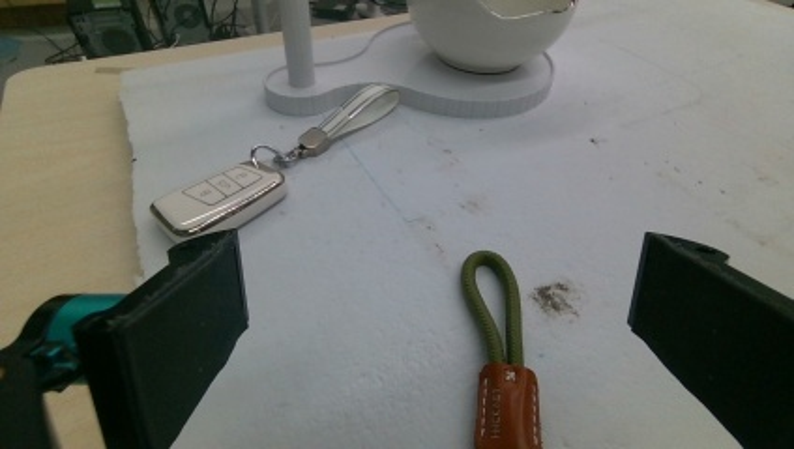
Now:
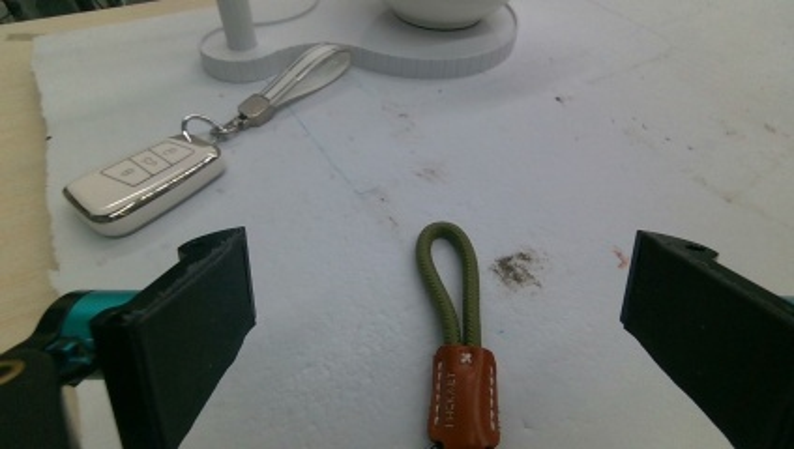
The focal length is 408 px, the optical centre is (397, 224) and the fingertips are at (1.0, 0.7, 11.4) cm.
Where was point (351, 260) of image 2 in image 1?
[401, 282]
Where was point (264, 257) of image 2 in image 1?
[322, 275]
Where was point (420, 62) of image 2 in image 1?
[463, 103]
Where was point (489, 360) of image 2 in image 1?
[532, 379]
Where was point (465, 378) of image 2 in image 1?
[510, 394]
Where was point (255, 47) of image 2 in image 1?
[314, 85]
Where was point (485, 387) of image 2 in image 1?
[528, 404]
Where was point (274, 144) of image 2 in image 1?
[330, 173]
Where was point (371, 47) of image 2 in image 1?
[418, 88]
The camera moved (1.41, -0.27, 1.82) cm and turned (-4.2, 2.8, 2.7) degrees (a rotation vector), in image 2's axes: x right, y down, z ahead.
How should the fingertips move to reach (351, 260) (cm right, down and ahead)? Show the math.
Same point in image 1: (401, 282)
Lens distortion: small
Corrected for the turn = (401, 282) rotated by (4.2, -2.8, -2.7) degrees = (383, 252)
Disparity in x = 383 - 351 = 32 px
Pixels from centre = 383 - 397 = -14 px
Depth = (focal length * move right - pixels from centre * move ahead) / disparity = (408 * 1.41 - (-14) * 1.82) / 32 = (575.28 - (-25.48)) / 32 = 600.76 / 32 = 18.8 cm
Right of the camera = (x - centre x) * depth / focal length = (351 - 397) * 18.8 / 408 = -2.1 cm
Down from the camera = (y - centre y) * depth / focal length = (260 - 224) * 18.8 / 408 = 1.7 cm
From the fingertips = (right, down, depth) - fingertips = (-2.1, 1.7, 18.8) - (1.0, 0.7, 11.4) = (-3.1, 1.0, 7.4) cm
Between the fingers? no
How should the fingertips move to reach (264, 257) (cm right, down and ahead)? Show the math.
Same point in image 1: (322, 275)
Lens distortion: small
Corrected for the turn = (322, 275) rotated by (4.2, -2.8, -2.7) degrees = (304, 249)
Disparity in x = 304 - 264 = 40 px
Pixels from centre = 304 - 397 = -93 px
Depth = (focal length * move right - pixels from centre * move ahead) / disparity = (408 * 1.41 - (-93) * 1.82) / 40 = (575.28 - (-169.26)) / 40 = 744.54 / 40 = 18.6 cm
Right of the camera = (x - centre x) * depth / focal length = (264 - 397) * 18.6 / 408 = -6.1 cm
Down from the camera = (y - centre y) * depth / focal length = (257 - 224) * 18.6 / 408 = 1.5 cm
From the fingertips = (right, down, depth) - fingertips = (-6.1, 1.5, 18.6) - (1.0, 0.7, 11.4) = (-7.1, 0.8, 7.2) cm
Between the fingers? no
